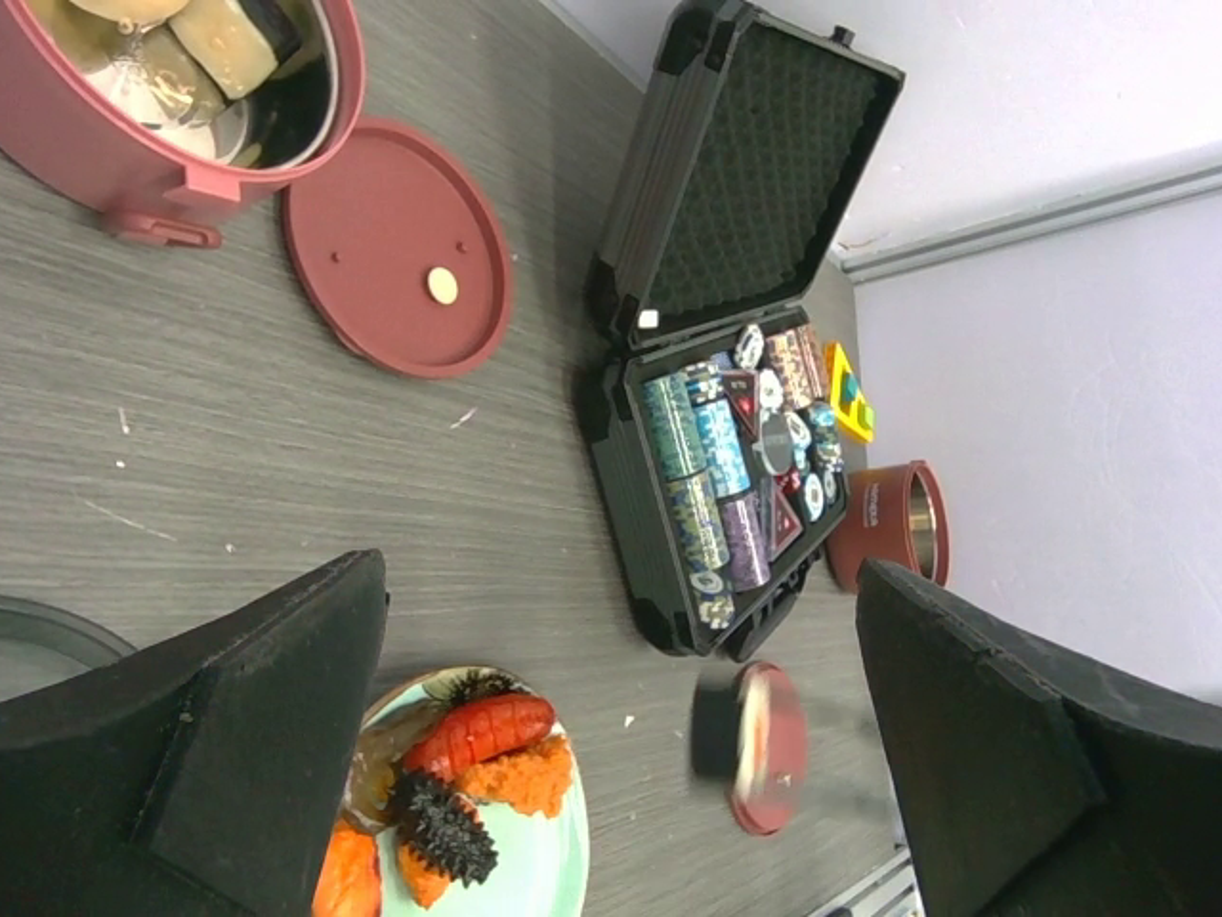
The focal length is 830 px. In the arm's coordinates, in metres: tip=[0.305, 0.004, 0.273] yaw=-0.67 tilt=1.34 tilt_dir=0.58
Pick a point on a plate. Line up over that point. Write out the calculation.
Plate: pixel (545, 854)
Where the gripper would land: (54, 638)
Error right in the image ≈ 0.262 m
Error up in the image ≈ -0.100 m
Image right, in the arm's axes = (cos(yaw), sin(yaw)) = (cos(-0.67), sin(-0.67)) = (0.784, -0.621)
Image up, in the arm's axes = (-sin(yaw), cos(yaw)) = (0.621, 0.784)
Move = error right × image right + error up × image up = 0.262 × (0.784, -0.621) + (-0.100) × (0.621, 0.784) = (0.143, -0.241) m
Goal = tip + move = (0.305, 0.004) + (0.143, -0.241) = (0.448, -0.237) m
Length of the move = √(0.143² + (-0.241)²) = 0.280 m
Lined up already (within 0.02 m)? 0.280 ≥ 0.02, so no
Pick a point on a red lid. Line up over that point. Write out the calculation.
Red lid: pixel (392, 228)
Where the gripper would land: (54, 638)
Error right in the image ≈ 0.120 m
Error up in the image ≈ 0.230 m
Image right, in the arm's axes = (cos(yaw), sin(yaw)) = (cos(-0.67), sin(-0.67)) = (0.784, -0.621)
Image up, in the arm's axes = (-sin(yaw), cos(yaw)) = (0.621, 0.784)
Move = error right × image right + error up × image up = 0.120 × (0.784, -0.621) + 0.230 × (0.621, 0.784) = (0.237, 0.106) m
Goal = tip + move = (0.305, 0.004) + (0.237, 0.106) = (0.542, 0.110) m
Length of the move = √(0.237² + 0.106²) = 0.260 m
Lined up already (within 0.02 m)? 0.260 ≥ 0.02, so no
